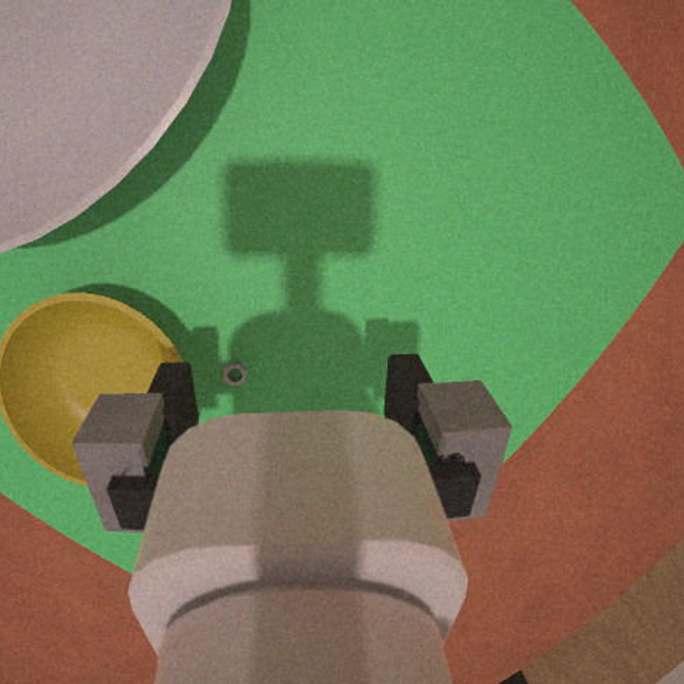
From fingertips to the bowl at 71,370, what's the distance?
Close to 112 millimeters.
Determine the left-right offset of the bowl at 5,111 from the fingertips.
About 120 millimeters left.
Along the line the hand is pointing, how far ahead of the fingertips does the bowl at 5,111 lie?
The bowl at 5,111 is 59 millimeters ahead.
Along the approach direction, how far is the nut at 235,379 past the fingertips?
Approx. 52 millimeters.
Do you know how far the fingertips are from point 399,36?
Around 152 millimeters to point 399,36.
